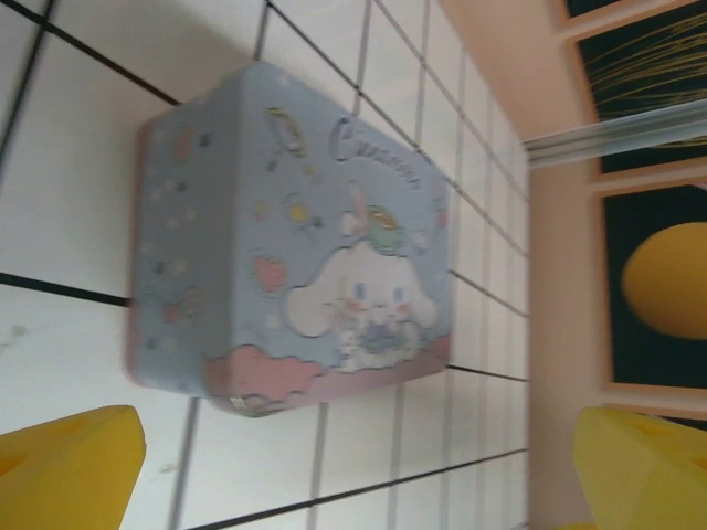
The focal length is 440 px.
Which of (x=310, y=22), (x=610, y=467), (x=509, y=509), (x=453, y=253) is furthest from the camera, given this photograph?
(x=509, y=509)

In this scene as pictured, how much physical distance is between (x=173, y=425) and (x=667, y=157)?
81.4 cm

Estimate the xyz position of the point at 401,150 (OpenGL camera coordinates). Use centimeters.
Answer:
(2.7, 6.4, -23.9)

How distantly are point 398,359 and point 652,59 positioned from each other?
62.8 centimetres

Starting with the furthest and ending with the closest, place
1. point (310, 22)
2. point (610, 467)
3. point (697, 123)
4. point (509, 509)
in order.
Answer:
point (697, 123) → point (509, 509) → point (310, 22) → point (610, 467)

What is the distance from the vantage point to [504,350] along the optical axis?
598mm

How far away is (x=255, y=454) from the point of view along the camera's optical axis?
9.41 inches

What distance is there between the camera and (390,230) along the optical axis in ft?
0.74

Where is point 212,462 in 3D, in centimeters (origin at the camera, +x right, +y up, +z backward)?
(-6.9, -9.7, -21.7)

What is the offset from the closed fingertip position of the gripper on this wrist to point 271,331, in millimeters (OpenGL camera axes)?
(-30, 11, -62)

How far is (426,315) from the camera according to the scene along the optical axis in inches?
9.95

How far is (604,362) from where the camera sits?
67.0 centimetres

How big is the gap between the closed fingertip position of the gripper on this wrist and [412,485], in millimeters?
324

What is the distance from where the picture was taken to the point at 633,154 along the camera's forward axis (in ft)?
2.39

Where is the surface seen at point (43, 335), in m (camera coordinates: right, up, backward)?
(-0.115, -0.025, -0.162)

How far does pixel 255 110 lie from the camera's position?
155mm

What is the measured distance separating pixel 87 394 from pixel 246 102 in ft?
0.43

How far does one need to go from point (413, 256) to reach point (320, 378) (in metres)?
0.10

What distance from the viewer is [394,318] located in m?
0.22

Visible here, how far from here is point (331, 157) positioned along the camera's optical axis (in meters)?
0.19

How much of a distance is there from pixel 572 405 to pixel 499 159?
39.4 cm

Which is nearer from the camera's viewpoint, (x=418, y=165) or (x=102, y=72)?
(x=102, y=72)

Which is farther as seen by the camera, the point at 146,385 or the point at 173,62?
the point at 173,62

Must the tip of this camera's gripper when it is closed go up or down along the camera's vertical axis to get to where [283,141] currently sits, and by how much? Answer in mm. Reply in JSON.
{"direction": "up", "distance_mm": 82}

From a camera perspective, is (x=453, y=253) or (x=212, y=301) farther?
(x=453, y=253)

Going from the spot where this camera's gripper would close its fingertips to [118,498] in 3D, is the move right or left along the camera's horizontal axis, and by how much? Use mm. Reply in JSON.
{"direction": "left", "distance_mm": 48}

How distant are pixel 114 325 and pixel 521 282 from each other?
2.067ft
